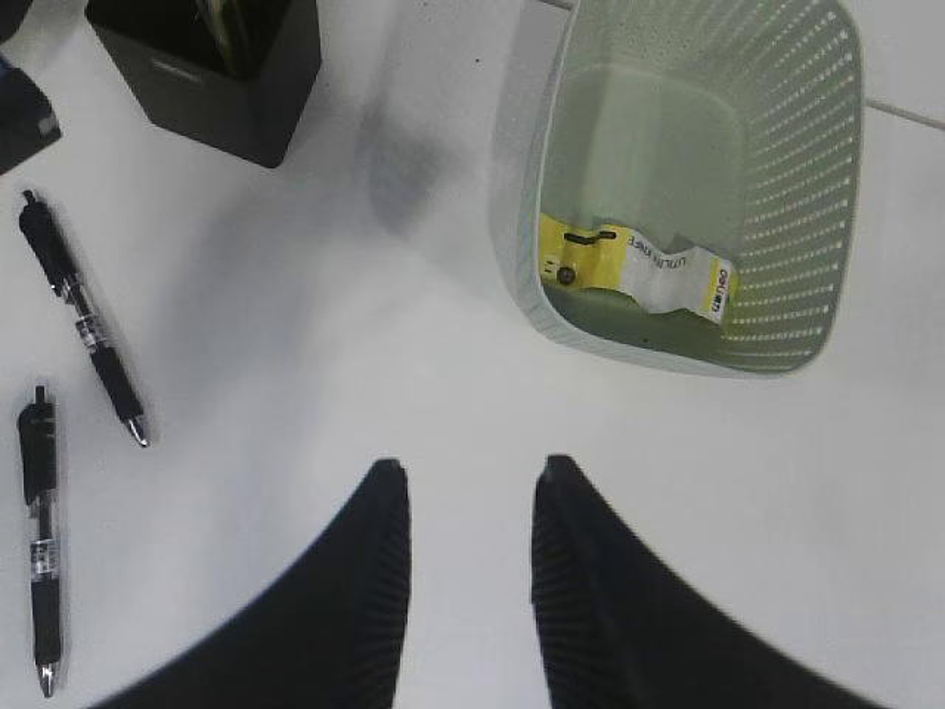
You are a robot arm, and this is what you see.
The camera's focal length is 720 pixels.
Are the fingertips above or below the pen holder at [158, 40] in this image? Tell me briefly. The fingertips appear below the pen holder at [158, 40] in the image.
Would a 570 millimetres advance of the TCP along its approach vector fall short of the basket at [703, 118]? nope
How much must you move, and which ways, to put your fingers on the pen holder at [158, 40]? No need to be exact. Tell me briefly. Estimate: 136 millimetres left, 54 millimetres up and 261 millimetres forward.
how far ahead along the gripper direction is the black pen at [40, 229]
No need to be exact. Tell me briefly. About 268 millimetres.
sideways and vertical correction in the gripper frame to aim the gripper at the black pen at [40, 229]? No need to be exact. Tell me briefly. You'd move 214 millimetres left and 37 millimetres down.
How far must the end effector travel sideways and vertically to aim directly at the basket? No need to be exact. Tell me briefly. The move is 153 millimetres right and 3 millimetres up.
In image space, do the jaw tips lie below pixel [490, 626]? Nope.
